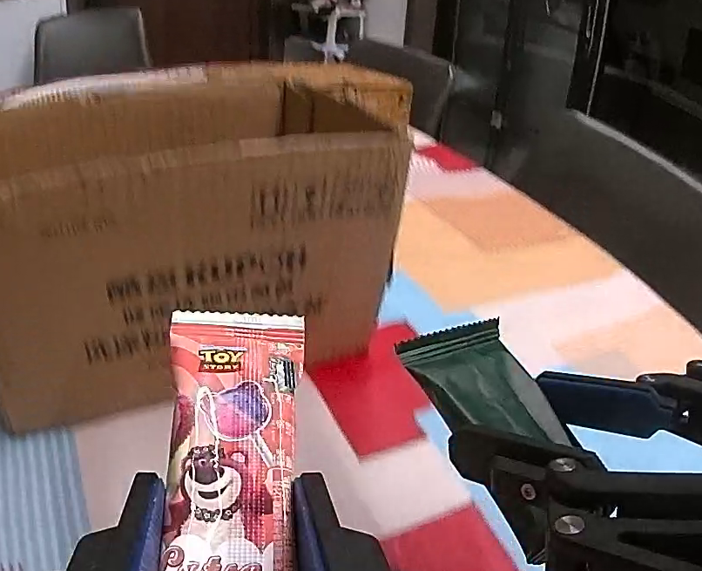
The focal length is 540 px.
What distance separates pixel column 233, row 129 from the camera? About 36.7 centimetres.
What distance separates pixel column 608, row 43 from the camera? About 136.4 centimetres.
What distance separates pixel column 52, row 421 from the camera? About 24.9 centimetres.
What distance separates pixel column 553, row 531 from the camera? About 11.3 centimetres.
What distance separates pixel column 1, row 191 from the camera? About 17.6 centimetres.
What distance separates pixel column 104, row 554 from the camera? About 7.5 centimetres.
